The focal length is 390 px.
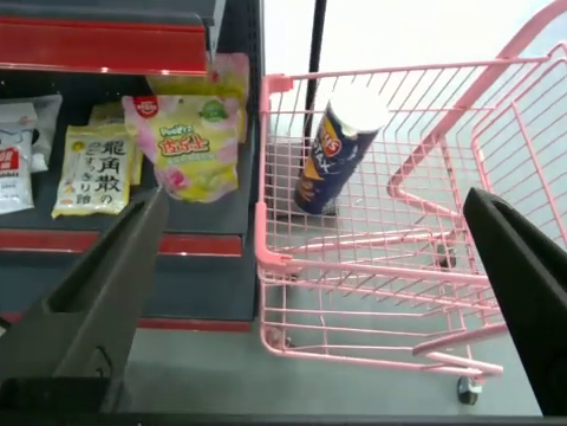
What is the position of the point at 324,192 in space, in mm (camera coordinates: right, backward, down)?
(56, -537, -28)

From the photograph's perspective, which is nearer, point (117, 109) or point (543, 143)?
point (117, 109)

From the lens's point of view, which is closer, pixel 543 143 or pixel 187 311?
pixel 187 311

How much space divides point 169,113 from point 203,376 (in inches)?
28.92

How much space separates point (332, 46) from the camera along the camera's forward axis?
1804 mm

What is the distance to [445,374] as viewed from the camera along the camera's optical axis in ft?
3.505

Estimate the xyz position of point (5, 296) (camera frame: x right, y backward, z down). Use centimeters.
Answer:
(-71.5, -99.6, 21.4)

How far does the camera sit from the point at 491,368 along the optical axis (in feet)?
2.782

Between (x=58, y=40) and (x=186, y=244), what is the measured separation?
418 millimetres

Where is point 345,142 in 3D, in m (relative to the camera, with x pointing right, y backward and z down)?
(0.070, -0.441, -0.080)

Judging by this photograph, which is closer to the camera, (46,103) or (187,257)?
(46,103)

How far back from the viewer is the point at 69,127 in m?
0.739

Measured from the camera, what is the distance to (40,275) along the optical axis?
1022mm

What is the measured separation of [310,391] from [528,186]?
1043 mm

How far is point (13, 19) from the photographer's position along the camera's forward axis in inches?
12.23

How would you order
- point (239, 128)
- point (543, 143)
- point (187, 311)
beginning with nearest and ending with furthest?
point (239, 128) < point (187, 311) < point (543, 143)

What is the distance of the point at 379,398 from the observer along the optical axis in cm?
103.6

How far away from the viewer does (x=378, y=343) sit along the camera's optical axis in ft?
3.541

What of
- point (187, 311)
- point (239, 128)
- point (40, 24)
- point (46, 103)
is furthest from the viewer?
point (187, 311)

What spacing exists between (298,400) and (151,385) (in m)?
0.385

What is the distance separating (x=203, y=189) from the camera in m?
0.672

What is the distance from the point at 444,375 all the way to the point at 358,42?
1471 millimetres

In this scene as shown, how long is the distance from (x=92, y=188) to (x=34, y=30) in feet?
1.331
